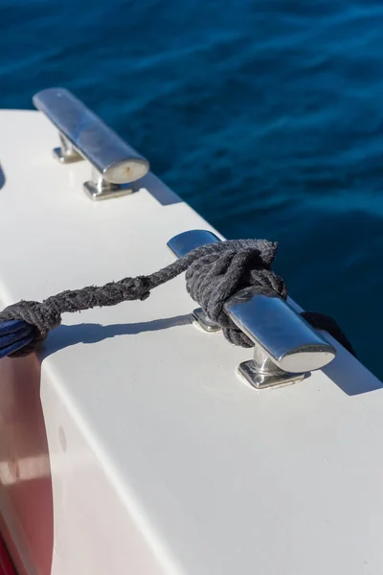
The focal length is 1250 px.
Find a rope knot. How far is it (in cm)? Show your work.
Location: (232, 278)
Edges: (204, 310), (265, 240)
Size in pixels = √((265 − 204)² + (310 − 240)²) = 93 px
Actual size ≈ 10.0 cm
Depth = focal length × actual size / size in pixels = 1250 × 10.0 / 93 = 134.4 cm
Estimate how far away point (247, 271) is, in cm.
133.6
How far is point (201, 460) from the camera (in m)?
1.231
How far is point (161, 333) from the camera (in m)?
1.397
